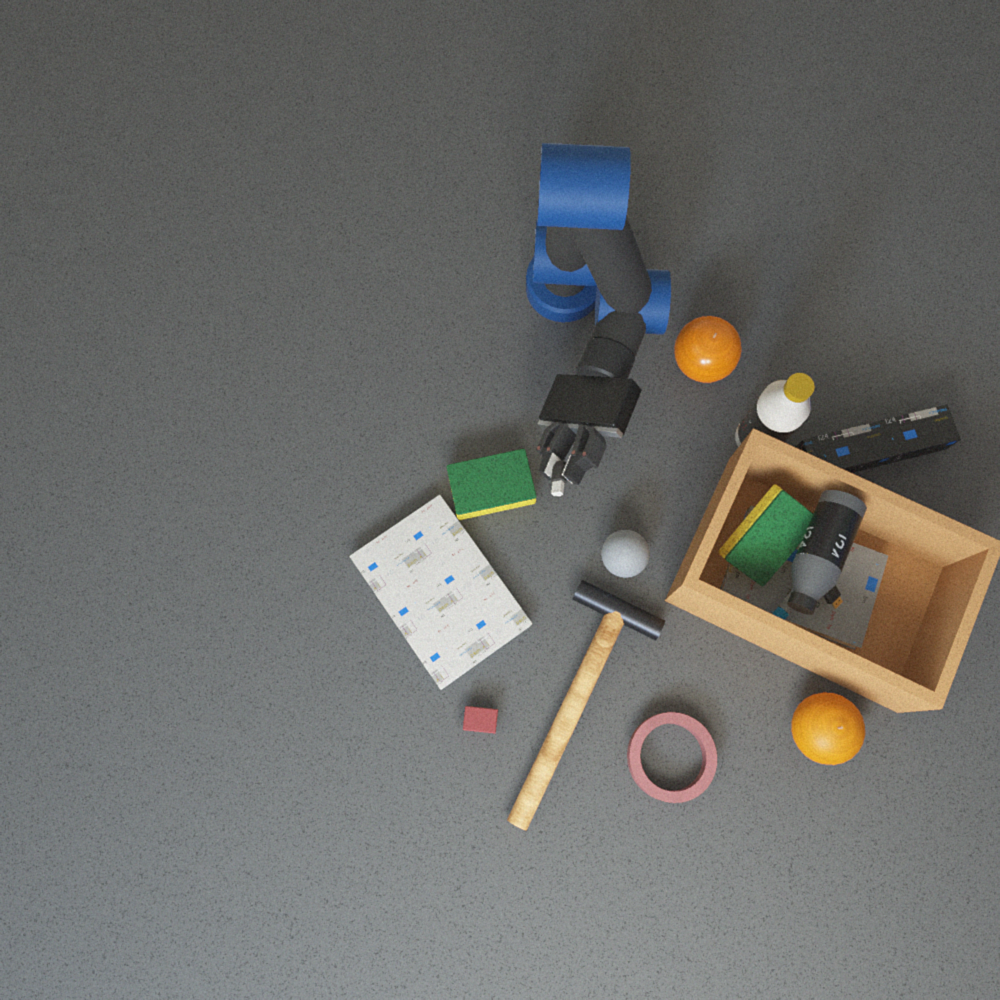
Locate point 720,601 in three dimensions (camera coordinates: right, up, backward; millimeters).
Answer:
(240, -111, -1065)

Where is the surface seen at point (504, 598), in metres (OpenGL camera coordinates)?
(0.005, -0.118, -1.169)

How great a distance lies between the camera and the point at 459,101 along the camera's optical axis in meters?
1.356

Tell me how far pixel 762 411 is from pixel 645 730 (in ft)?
1.276

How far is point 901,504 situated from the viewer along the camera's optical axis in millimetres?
1091

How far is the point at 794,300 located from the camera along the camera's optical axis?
1.282 m

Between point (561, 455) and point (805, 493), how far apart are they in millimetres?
303

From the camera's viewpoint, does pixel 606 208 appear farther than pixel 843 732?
No

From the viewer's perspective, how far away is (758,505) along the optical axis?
1.125 meters

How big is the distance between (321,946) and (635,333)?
0.783m

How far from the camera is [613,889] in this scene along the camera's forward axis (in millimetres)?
1106

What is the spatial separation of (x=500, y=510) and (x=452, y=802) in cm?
35.0

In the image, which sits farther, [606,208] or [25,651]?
[25,651]

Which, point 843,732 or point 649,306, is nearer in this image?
point 843,732

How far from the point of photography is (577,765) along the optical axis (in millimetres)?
1139

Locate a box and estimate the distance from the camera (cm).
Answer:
(885, 440), 119.1 cm

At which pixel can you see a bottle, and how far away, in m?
(824, 548), 1.071 m

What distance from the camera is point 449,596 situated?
117.0 cm

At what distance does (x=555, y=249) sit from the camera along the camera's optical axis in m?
1.092
